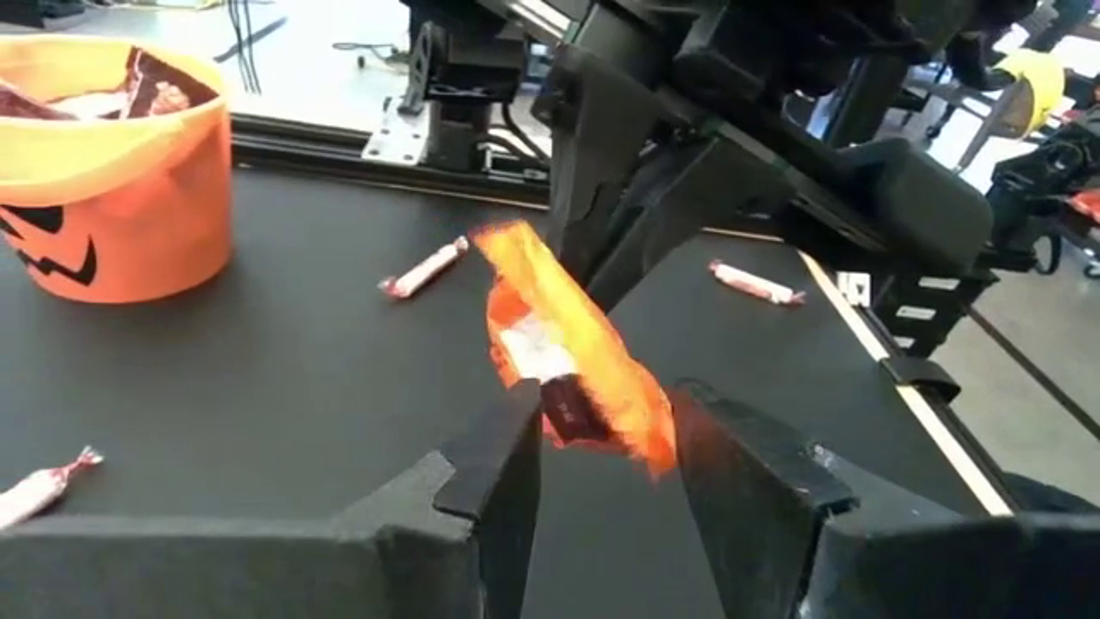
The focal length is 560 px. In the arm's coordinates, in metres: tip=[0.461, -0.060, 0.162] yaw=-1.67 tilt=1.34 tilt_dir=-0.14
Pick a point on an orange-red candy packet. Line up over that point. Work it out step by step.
Orange-red candy packet: pixel (556, 343)
Where the gripper would land: (605, 412)
Gap right in the image ≈ -0.011 m
Gap up in the image ≈ 0.012 m
Image right, in the arm's axes = (cos(yaw), sin(yaw)) = (cos(-1.67), sin(-1.67)) = (-0.099, -0.995)
Image up, in the arm's axes = (-sin(yaw), cos(yaw)) = (0.995, -0.099)
Move = gap right × image right + gap up × image up = -0.011 × (-0.099, -0.995) + 0.012 × (0.995, -0.099) = (0.013, 0.010) m
New position = tip + move = (0.461, -0.060) + (0.013, 0.010) = (0.474, -0.050) m
Length of the move = √(0.013² + 0.010²) = 0.016 m
Lined up before moving (within 0.02 m)? 0.016 < 0.02, so yes
